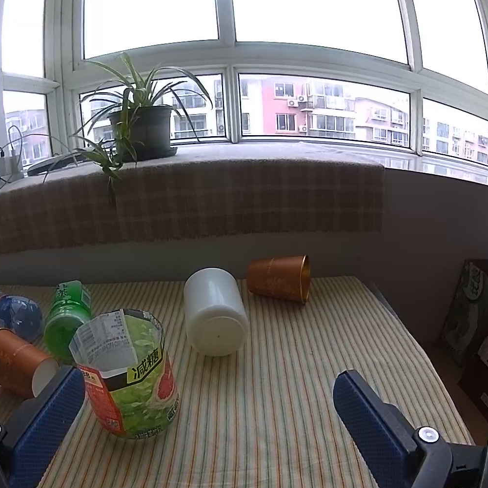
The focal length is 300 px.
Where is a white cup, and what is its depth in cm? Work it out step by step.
Pixel: (215, 311)
Endpoints: (184, 315), (244, 309)
Size in pixels = √((244 − 184)² + (315 − 309)²) = 60 px
True size ≈ 6.8 cm
Distance = focal length × true size ÷ size in pixels = 300 × 6.8 ÷ 60 = 34.0 cm
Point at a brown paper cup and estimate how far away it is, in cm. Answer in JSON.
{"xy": [17, 368], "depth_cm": 26.1}
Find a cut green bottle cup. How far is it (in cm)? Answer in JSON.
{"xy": [129, 376], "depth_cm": 21.1}
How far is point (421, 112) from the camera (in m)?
1.007
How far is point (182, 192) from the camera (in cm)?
49.5
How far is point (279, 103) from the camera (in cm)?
109.7
